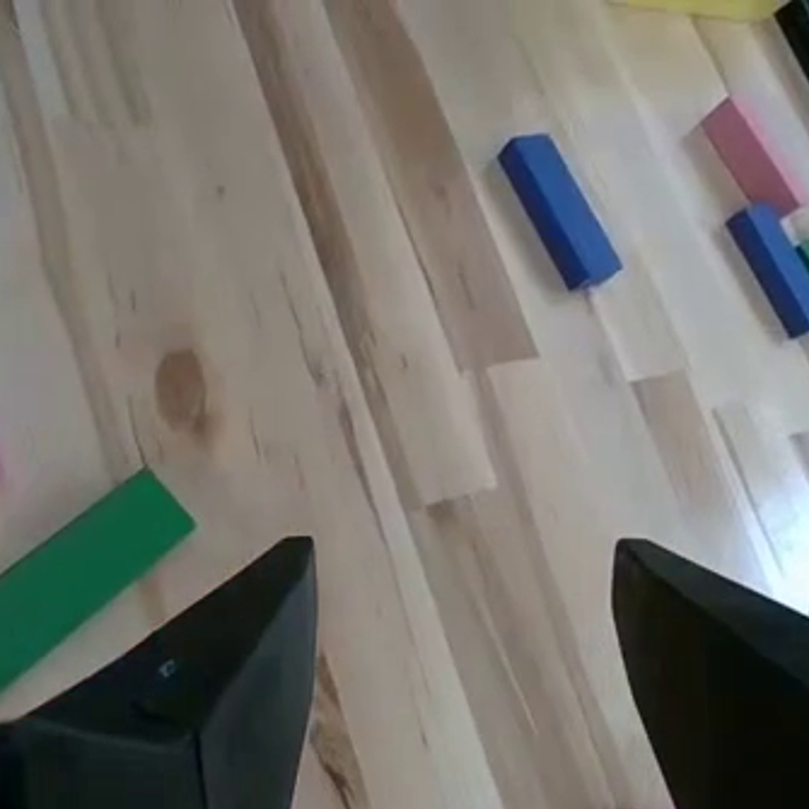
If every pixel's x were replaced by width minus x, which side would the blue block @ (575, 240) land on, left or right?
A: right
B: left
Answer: B
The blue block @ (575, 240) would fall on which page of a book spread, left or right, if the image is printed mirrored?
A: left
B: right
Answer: A
